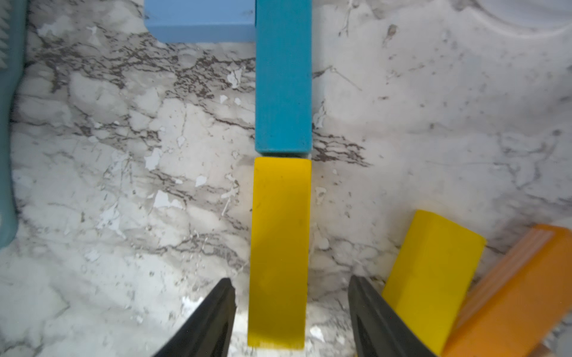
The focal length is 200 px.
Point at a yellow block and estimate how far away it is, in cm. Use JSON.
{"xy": [281, 200], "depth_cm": 10.3}
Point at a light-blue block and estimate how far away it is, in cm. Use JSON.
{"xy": [189, 21], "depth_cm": 10.6}
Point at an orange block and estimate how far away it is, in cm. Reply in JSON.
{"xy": [519, 301], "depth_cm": 10.1}
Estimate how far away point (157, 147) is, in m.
0.120
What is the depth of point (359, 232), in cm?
11.6
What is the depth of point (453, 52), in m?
0.116
